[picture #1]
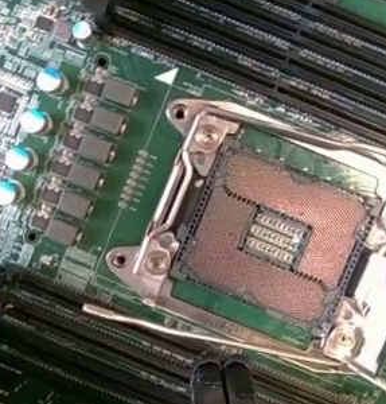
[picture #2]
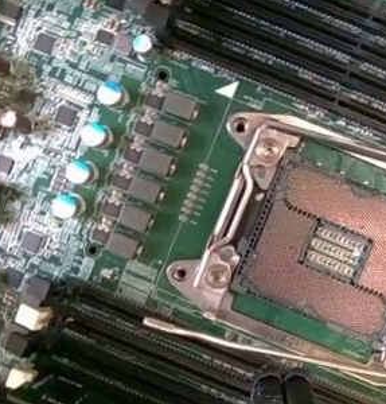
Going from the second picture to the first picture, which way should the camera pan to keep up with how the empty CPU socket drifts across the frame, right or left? Left.
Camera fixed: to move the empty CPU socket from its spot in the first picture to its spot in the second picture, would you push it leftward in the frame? No.
